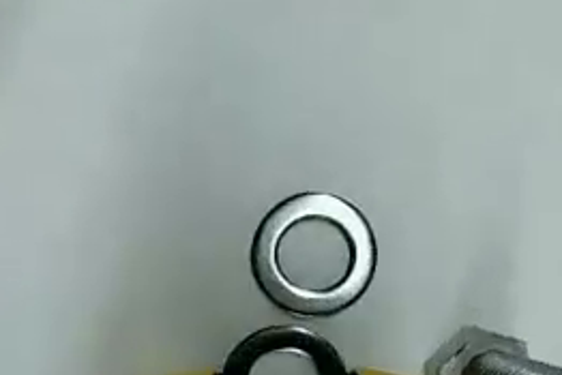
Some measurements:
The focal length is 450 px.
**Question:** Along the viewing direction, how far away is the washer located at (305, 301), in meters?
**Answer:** Roughly 0.128 m

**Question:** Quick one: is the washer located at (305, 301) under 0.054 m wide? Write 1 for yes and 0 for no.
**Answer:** 1

